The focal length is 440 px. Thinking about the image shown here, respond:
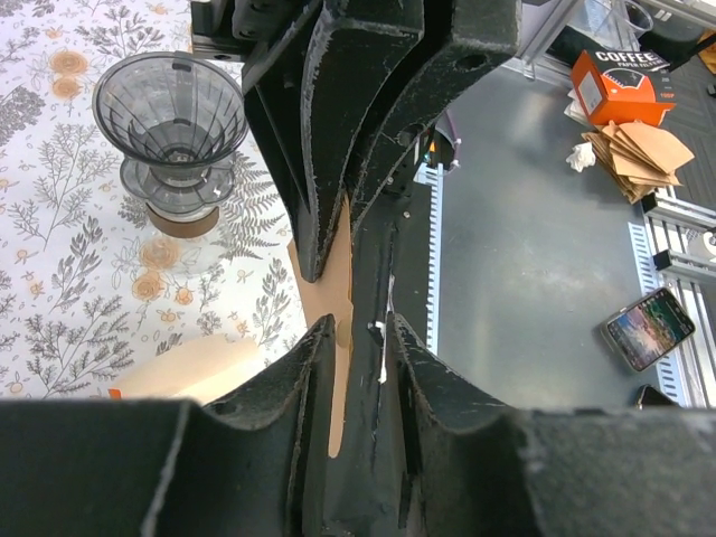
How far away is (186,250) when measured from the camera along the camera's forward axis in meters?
0.490

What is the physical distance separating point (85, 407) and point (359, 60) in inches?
3.68

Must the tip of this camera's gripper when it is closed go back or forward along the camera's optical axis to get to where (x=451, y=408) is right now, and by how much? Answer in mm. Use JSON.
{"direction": "back", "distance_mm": 74}

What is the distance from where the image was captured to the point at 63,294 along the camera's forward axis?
43.4 centimetres

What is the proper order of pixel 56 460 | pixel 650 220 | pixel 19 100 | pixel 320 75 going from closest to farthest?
1. pixel 56 460
2. pixel 320 75
3. pixel 19 100
4. pixel 650 220

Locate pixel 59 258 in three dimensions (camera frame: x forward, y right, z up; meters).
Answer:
(0.447, -0.314, 0.011)

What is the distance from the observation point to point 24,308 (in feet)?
1.377

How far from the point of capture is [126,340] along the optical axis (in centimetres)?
43.4

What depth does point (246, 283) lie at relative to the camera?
49.5 centimetres

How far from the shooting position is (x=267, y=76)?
14.7 cm

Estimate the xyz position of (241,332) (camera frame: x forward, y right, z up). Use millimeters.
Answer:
(471, -133, -68)

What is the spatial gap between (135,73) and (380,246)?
0.328 metres

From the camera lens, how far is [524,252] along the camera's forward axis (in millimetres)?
629

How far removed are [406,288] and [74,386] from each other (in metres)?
0.364

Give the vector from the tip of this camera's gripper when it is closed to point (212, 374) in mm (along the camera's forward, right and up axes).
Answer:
(286, -150, -84)

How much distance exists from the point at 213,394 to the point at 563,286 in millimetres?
484

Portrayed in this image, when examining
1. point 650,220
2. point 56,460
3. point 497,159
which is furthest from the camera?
point 650,220

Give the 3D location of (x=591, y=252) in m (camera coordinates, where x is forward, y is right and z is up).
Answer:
(0.669, 0.348, 0.027)

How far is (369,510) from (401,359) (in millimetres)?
389

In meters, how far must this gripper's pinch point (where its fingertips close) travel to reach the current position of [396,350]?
0.036

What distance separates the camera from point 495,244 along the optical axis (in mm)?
620

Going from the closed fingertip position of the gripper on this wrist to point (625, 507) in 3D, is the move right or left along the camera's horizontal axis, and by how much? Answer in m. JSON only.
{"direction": "right", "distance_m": 0.020}

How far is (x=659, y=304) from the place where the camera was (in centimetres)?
64.9

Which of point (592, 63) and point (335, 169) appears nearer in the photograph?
point (335, 169)

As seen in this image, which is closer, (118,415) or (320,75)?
(118,415)

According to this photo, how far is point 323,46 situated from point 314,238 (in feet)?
0.259

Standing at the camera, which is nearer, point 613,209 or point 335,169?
point 335,169
